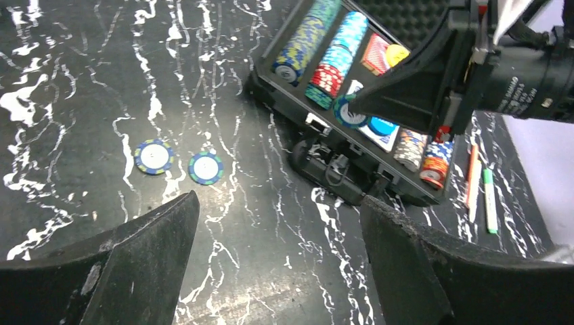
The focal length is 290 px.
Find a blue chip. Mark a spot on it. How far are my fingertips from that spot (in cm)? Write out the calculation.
Where the fingertips would meet: at (277, 200), depth ≈ 14.9 cm
Blue chip: at (206, 164), depth ≈ 34.8 cm
Forward = object depth − fingertip depth = 34.8 − 14.9 = 19.9 cm
Right of the fingertips ≈ -8.7 cm
Down from the fingertips ≈ -1.9 cm
Total distance = √(forward² + right² + down²) = √(19.9² + (-8.7)² + (-1.9)²) = 21.8 cm
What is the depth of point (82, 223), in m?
0.28
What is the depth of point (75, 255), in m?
0.07
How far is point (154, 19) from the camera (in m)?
0.37
